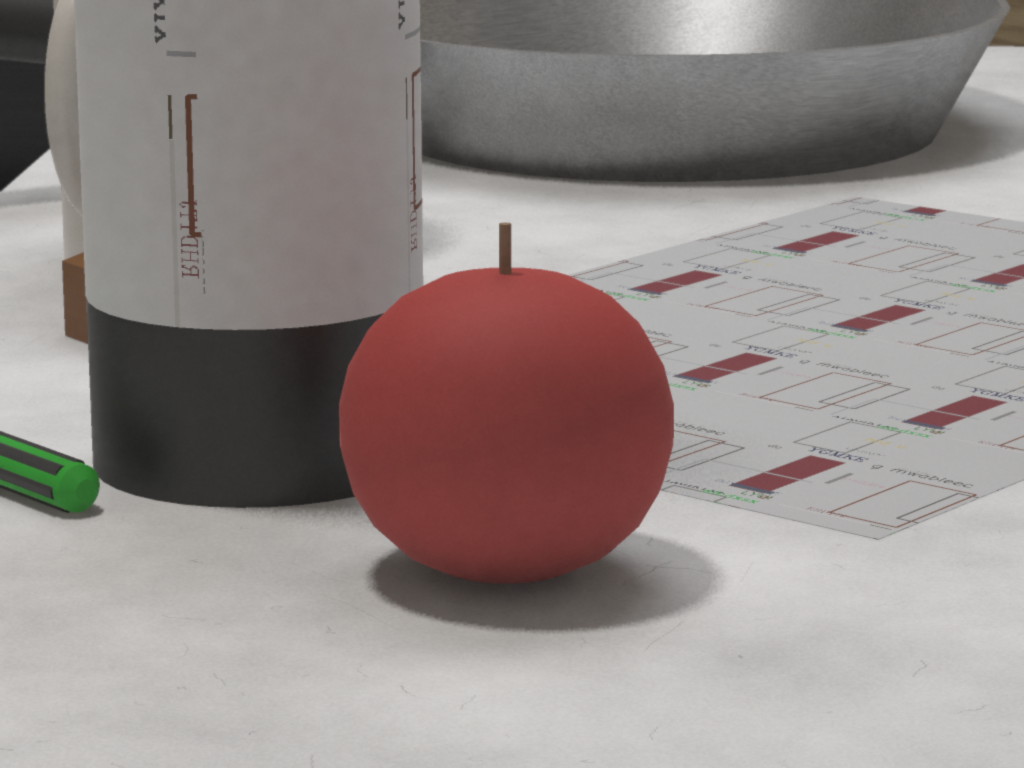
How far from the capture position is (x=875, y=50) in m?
1.051

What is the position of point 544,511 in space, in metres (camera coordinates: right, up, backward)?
(0.006, -0.025, -0.636)

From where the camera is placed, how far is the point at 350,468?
0.655 meters

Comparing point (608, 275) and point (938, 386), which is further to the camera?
point (608, 275)

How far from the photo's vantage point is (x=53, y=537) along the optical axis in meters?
0.696

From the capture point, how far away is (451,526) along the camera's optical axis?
639 millimetres

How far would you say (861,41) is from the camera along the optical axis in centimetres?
122.1

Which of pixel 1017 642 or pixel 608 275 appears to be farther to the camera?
pixel 608 275

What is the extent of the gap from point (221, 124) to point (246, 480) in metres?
0.079

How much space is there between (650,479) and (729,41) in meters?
0.620

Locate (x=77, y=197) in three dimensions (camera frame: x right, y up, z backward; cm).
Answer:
(-11.7, 5.0, -88.7)

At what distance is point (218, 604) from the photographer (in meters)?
0.652

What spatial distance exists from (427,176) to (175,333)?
1.236 feet

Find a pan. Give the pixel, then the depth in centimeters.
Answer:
(671, 94), 104.3 centimeters

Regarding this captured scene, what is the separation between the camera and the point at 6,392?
0.813m

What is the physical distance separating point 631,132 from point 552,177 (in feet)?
0.117

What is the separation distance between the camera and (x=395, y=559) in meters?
0.680

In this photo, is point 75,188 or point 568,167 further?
point 568,167
